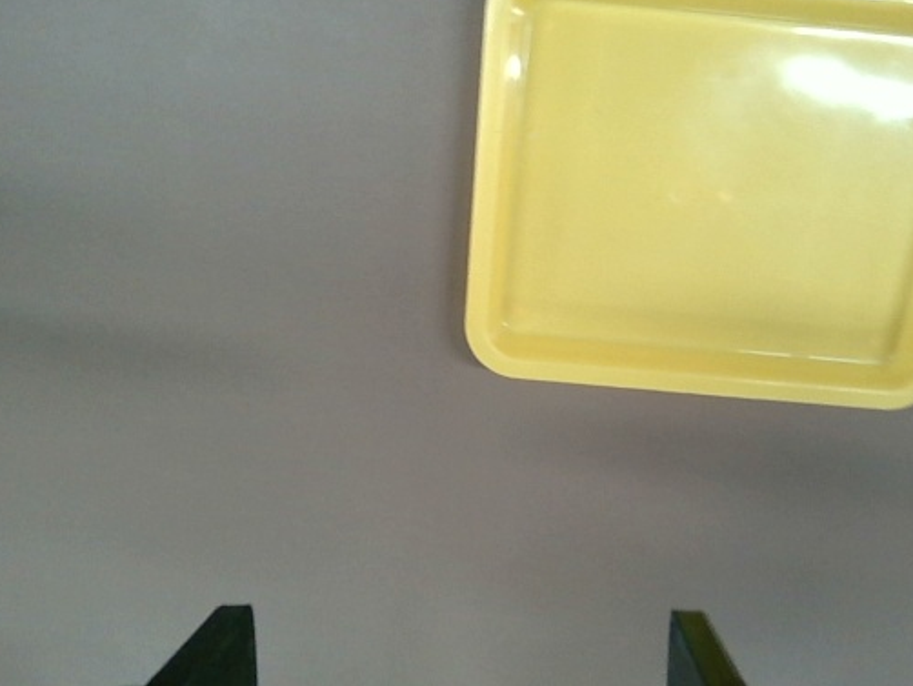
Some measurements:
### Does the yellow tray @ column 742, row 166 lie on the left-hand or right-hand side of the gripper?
right

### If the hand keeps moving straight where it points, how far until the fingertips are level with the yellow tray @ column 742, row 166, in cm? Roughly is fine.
32

